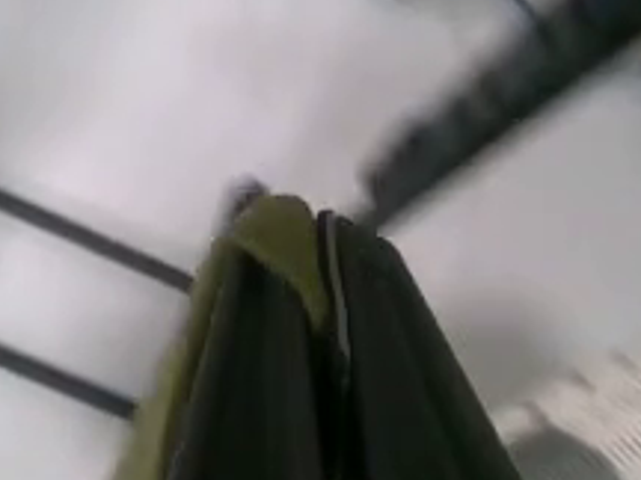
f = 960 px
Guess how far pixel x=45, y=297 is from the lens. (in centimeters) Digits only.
92.4

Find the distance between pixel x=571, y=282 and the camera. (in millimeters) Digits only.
1177

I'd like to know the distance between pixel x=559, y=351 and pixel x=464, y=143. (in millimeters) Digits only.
710

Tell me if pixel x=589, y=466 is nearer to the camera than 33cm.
No.

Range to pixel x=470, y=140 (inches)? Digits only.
18.8

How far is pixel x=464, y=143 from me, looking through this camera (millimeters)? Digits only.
482

